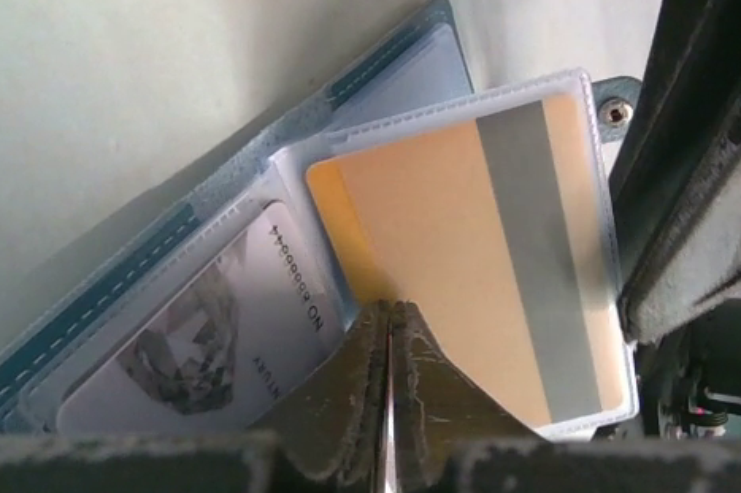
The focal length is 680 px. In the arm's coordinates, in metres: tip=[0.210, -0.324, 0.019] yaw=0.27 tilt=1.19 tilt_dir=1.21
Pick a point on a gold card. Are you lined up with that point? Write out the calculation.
Gold card: pixel (465, 256)
Spot straight below the gripper: (389, 315)
Error right in the image ≈ -0.002 m
Error up in the image ≈ 0.014 m
Image right, in the arm's axes = (cos(yaw), sin(yaw)) = (cos(0.27), sin(0.27)) = (0.964, 0.267)
Image up, in the arm's axes = (-sin(yaw), cos(yaw)) = (-0.267, 0.964)
Move = error right × image right + error up × image up = -0.002 × (0.964, 0.267) + 0.014 × (-0.267, 0.964) = (-0.006, 0.013) m
Goal = tip + move = (0.210, -0.324) + (-0.006, 0.013) = (0.204, -0.311) m
Distance to move = √((-0.006)² + 0.013²) = 0.014 m
Lined up (within 0.02 m)? 0.014 < 0.02, so yes
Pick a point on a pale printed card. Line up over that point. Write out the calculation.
Pale printed card: pixel (197, 336)
Spot straight below the gripper: (389, 315)
Error right in the image ≈ -0.050 m
Error up in the image ≈ 0.003 m
Image right, in the arm's axes = (cos(yaw), sin(yaw)) = (cos(0.27), sin(0.27)) = (0.964, 0.267)
Image up, in the arm's axes = (-sin(yaw), cos(yaw)) = (-0.267, 0.964)
Move = error right × image right + error up × image up = -0.050 × (0.964, 0.267) + 0.003 × (-0.267, 0.964) = (-0.049, -0.010) m
Goal = tip + move = (0.210, -0.324) + (-0.049, -0.010) = (0.161, -0.334) m
Distance to move = √((-0.049)² + (-0.010)²) = 0.050 m
Lined up to begin with (within 0.02 m)? 0.050 ≥ 0.02, so no
